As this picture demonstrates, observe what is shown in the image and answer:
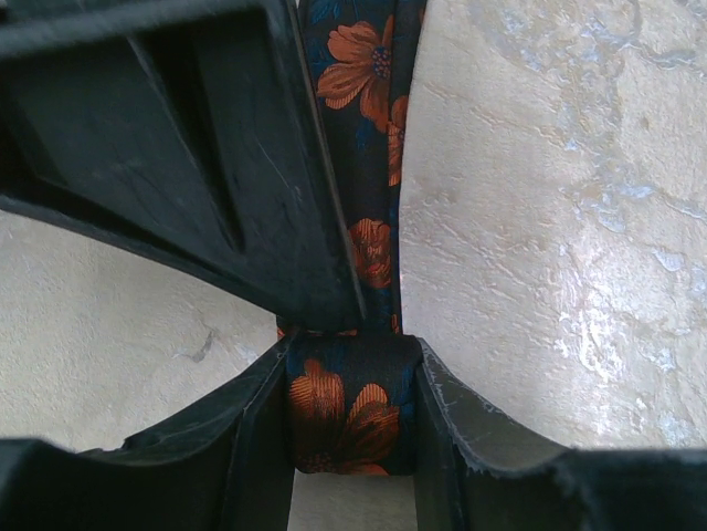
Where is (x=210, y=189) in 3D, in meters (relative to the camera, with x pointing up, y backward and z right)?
(0.015, -0.098, -0.029)

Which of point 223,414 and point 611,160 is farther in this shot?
point 611,160

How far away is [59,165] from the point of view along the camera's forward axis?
0.10 m

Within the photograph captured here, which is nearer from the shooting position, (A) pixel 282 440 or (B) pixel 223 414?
(B) pixel 223 414

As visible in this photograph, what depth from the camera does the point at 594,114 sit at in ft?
0.55

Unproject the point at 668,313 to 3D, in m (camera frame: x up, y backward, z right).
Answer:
(-0.015, -0.146, 0.101)

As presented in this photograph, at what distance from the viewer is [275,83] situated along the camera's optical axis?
8.6 centimetres

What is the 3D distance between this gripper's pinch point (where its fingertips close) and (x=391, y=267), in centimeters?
2.7

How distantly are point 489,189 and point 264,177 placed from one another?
0.312ft

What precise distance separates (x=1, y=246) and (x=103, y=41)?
0.14 metres

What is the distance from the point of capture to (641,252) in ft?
0.50

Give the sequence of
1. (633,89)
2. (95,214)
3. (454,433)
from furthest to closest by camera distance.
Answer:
(633,89)
(95,214)
(454,433)

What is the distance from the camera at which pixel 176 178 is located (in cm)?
9.8

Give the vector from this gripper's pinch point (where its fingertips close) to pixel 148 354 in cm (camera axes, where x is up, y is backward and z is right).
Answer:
(-0.6, -1.9, -7.1)

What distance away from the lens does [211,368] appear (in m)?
0.16

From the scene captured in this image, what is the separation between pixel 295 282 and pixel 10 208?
0.06m

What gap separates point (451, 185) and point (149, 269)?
11.2 cm

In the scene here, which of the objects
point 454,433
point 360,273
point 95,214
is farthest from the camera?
point 360,273

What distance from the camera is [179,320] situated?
0.17 meters

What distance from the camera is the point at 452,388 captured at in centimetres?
9.8

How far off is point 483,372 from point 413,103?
0.332 feet

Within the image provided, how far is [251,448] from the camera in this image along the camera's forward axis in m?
0.08

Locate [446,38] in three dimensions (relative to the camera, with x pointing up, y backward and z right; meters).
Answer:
(0.089, -0.185, 0.037)

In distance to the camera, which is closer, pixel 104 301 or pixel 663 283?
pixel 663 283

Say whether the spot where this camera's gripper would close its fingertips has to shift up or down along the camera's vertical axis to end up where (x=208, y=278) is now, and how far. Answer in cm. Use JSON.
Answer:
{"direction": "up", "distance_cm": 2.2}

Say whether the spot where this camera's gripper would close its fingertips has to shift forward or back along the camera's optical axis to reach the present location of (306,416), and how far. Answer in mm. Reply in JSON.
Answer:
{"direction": "back", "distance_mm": 30}

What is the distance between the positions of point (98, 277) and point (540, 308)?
0.16m
